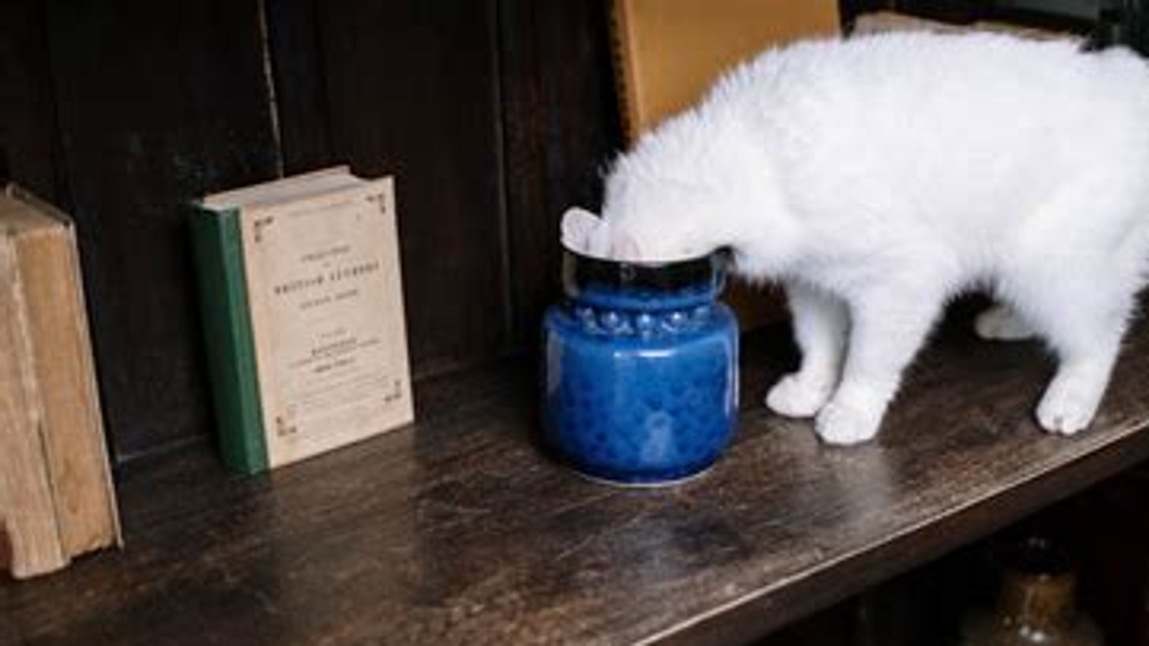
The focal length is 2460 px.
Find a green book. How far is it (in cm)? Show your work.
Location: (300, 316)
Edges: (300, 176), (303, 456)
Span in pixels = √((303 - 300)² + (456 - 176)²) = 280 px
True span ≈ 18.4 cm
Depth = focal length · true span / span in pixels = 2460 · 18.4 / 280 = 161.7 cm
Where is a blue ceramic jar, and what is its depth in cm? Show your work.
Location: (641, 370)
Edges: (631, 482), (647, 268)
Span in pixels = √((647 - 631)² + (482 - 268)²) = 215 px
True span ≈ 13.9 cm
Depth = focal length · true span / span in pixels = 2460 · 13.9 / 215 = 159.0 cm
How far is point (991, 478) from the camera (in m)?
1.663
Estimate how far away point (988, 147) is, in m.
1.693
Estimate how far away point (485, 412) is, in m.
1.736
